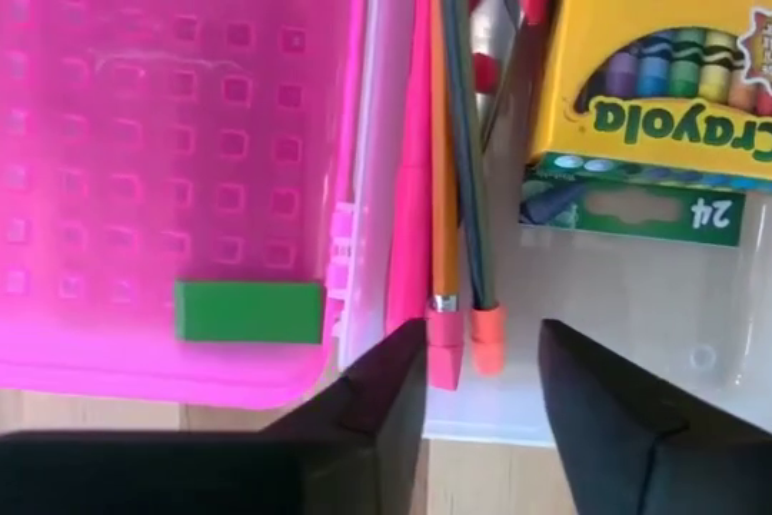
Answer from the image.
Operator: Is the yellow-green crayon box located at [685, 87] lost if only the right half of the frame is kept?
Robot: no
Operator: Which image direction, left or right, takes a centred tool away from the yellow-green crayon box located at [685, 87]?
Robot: left
